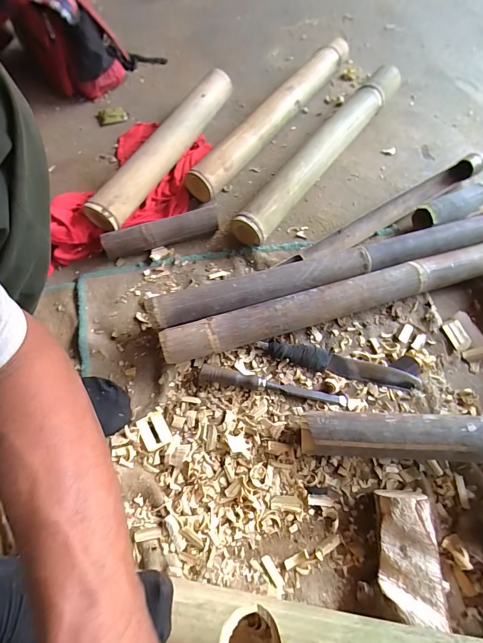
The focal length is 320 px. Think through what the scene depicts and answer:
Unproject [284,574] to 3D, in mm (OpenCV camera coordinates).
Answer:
(58, 341, 430)

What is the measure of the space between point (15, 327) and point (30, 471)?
95 millimetres

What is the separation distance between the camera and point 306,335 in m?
0.574

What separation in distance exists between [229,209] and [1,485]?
0.627 metres

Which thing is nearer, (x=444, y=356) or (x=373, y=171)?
(x=444, y=356)

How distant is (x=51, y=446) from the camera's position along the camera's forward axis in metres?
0.202

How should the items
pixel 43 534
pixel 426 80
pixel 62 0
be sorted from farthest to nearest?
pixel 426 80 → pixel 62 0 → pixel 43 534

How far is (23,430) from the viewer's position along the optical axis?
202 mm

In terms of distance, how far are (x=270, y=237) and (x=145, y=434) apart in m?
0.438

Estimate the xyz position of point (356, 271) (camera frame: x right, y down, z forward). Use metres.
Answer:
(0.203, -0.088, 0.564)

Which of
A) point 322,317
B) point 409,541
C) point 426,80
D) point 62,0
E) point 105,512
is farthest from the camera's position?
point 426,80

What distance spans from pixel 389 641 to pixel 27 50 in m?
1.237

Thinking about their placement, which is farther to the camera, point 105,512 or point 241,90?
point 241,90

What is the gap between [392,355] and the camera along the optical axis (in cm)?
55.1

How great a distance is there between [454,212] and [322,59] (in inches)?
19.78

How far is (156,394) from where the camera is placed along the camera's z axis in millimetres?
536

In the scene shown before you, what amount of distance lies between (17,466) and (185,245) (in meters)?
0.521

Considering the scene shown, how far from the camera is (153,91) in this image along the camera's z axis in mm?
794

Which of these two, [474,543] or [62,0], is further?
[62,0]

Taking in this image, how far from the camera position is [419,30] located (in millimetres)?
949

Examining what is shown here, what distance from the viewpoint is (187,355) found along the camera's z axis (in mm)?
518

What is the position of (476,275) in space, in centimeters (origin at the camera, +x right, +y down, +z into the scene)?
(41.8, -8.3, 56.7)

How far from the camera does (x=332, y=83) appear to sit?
83.6cm
